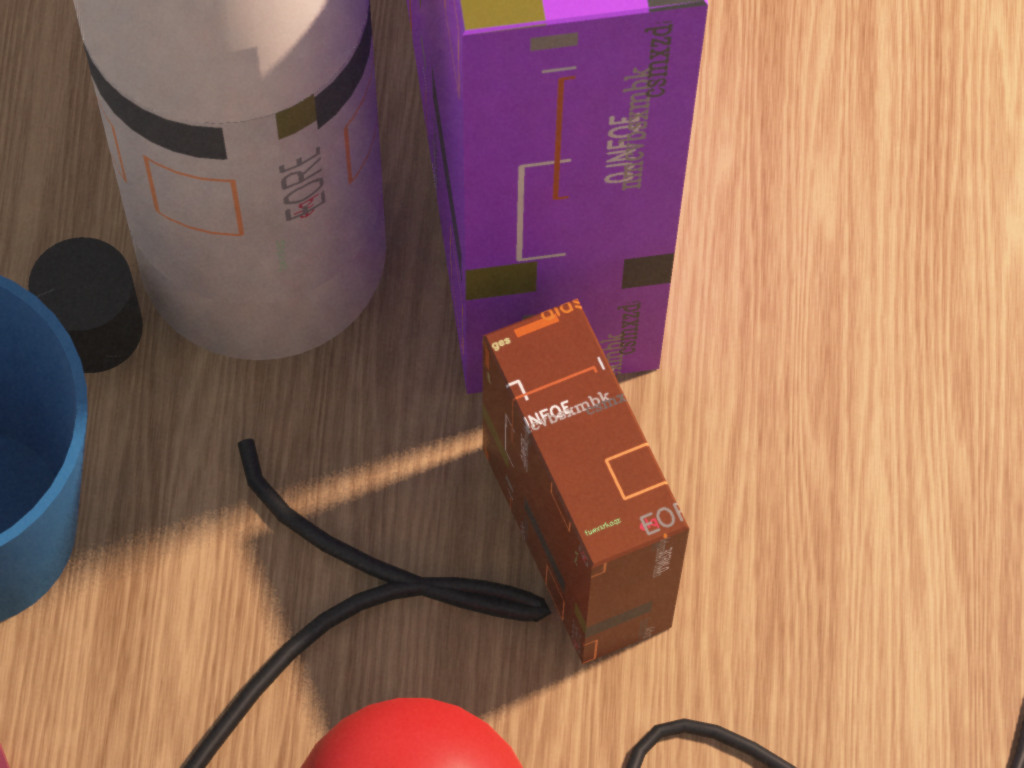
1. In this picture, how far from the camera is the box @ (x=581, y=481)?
From the viewpoint of this photo, the box @ (x=581, y=481) is 79.6 centimetres away.
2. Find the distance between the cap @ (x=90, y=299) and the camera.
The camera sees the cap @ (x=90, y=299) at a depth of 87.3 centimetres.
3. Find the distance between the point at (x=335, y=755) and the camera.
Relative to the camera, the point at (x=335, y=755) sits at a depth of 79.6 centimetres.
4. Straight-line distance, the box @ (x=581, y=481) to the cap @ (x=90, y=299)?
As the crow flies, the box @ (x=581, y=481) to the cap @ (x=90, y=299) is 16.9 centimetres.
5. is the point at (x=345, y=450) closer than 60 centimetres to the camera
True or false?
false
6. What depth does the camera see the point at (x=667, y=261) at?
The point at (x=667, y=261) appears at a camera distance of 83.0 centimetres.
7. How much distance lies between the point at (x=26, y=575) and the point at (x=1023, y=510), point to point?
The 3D distance between the point at (x=26, y=575) and the point at (x=1023, y=510) comes to 29.1 centimetres.
